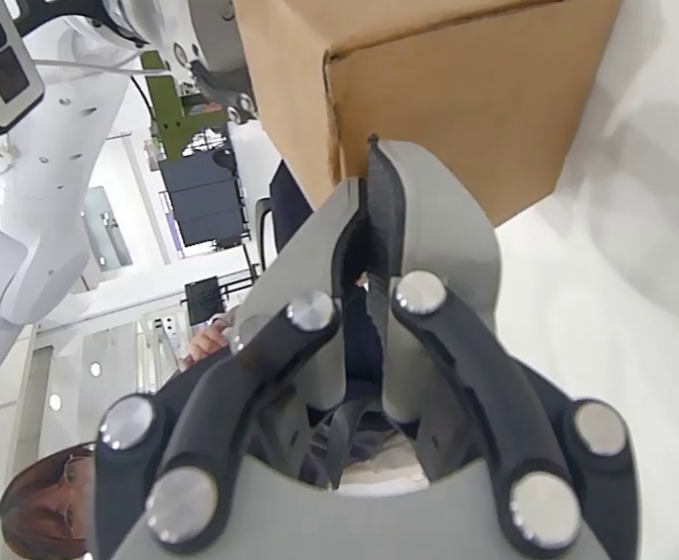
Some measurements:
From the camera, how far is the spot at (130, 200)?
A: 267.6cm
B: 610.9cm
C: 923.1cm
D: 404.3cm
B
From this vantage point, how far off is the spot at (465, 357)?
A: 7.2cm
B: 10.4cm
A
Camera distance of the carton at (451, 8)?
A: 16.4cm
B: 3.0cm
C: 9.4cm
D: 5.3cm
C
